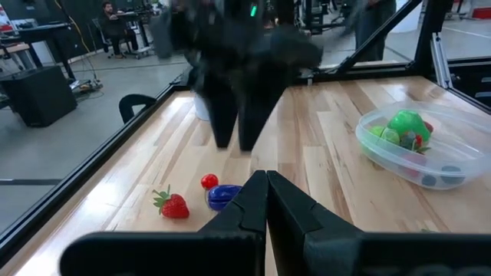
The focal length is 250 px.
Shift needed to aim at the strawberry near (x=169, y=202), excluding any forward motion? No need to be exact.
4 inches to the left; 5 inches down
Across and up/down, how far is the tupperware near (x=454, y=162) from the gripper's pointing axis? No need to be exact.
9 inches to the right; 3 inches down
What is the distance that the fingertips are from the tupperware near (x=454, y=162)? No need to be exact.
12 inches
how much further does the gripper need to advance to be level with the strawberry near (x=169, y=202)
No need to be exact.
7 inches
